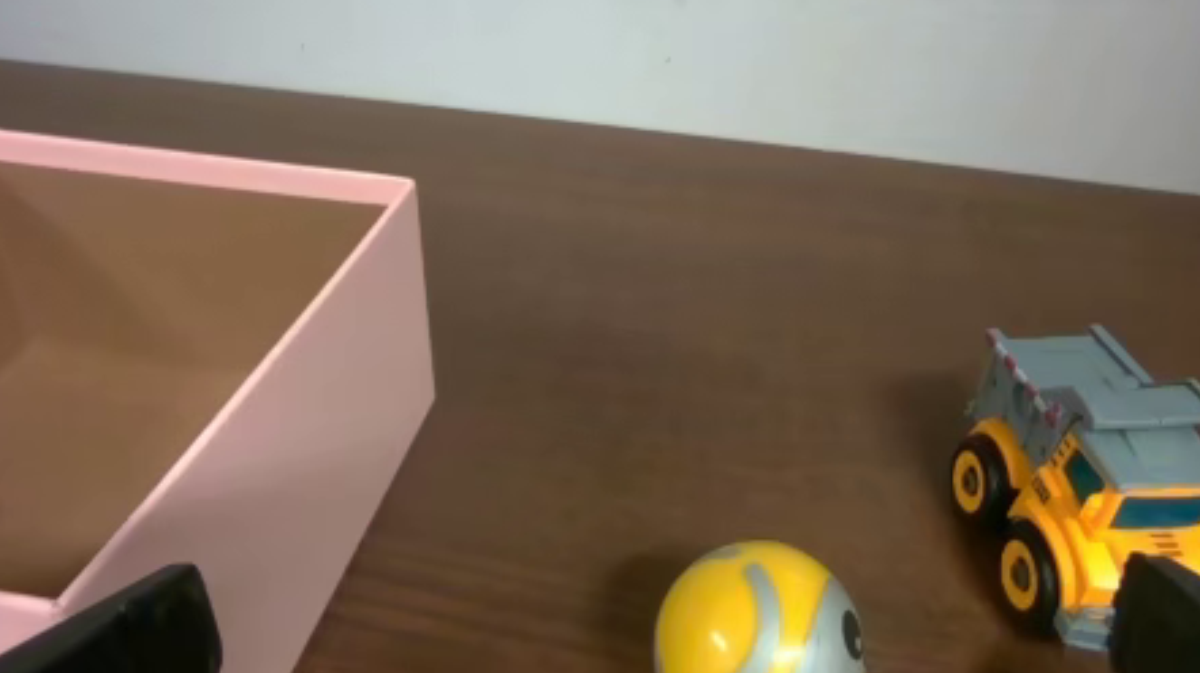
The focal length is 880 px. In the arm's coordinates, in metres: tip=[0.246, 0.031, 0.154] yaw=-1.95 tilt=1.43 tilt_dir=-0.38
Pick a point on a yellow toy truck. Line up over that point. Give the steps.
Yellow toy truck: pixel (1087, 473)
Spot straight below the gripper: below the image
Offset right in the image ≈ 0.141 m
Offset up in the image ≈ 0.135 m
Image right, in the arm's axes = (cos(yaw), sin(yaw)) = (cos(-1.95), sin(-1.95)) = (-0.370, -0.929)
Image up, in the arm's axes = (-sin(yaw), cos(yaw)) = (0.929, -0.370)
Move = offset right × image right + offset up × image up = 0.141 × (-0.370, -0.929) + 0.135 × (0.929, -0.370) = (0.073, -0.181) m
Target = tip + move = (0.246, 0.031) + (0.073, -0.181) = (0.319, -0.150) m
Distance to move = √(0.073² + (-0.181)²) = 0.195 m
Lined up to begin with (within 0.02 m)? 0.195 ≥ 0.02, so no
